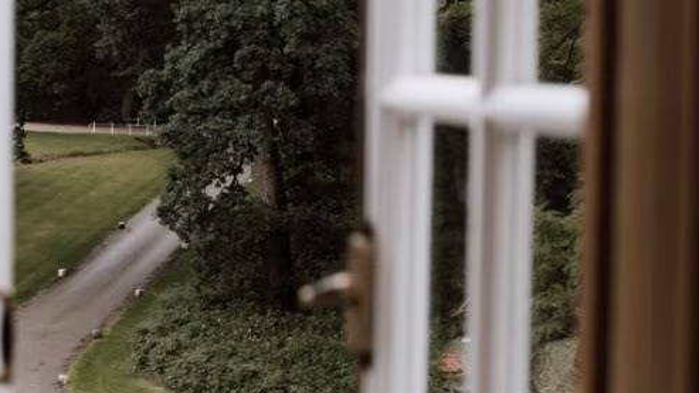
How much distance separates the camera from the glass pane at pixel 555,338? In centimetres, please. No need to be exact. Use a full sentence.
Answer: The range from the camera to the glass pane at pixel 555,338 is 278 cm.
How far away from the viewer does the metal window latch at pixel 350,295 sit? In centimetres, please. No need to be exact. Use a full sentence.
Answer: Looking through the camera, the metal window latch at pixel 350,295 is about 261 cm away.
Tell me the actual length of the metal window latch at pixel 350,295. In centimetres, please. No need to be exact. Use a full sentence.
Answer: The span of the metal window latch at pixel 350,295 along its longest direction is 13 cm.
